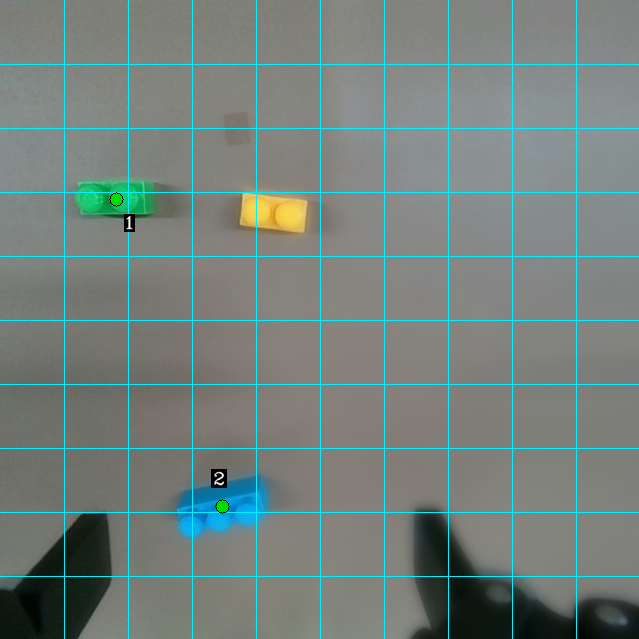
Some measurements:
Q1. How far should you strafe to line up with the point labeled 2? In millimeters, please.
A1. left 72 mm

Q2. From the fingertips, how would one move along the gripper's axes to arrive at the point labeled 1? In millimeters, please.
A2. left 158 mm, up 151 mm, forward 326 mm

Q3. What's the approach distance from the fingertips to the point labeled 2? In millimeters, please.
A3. approximately 386 mm

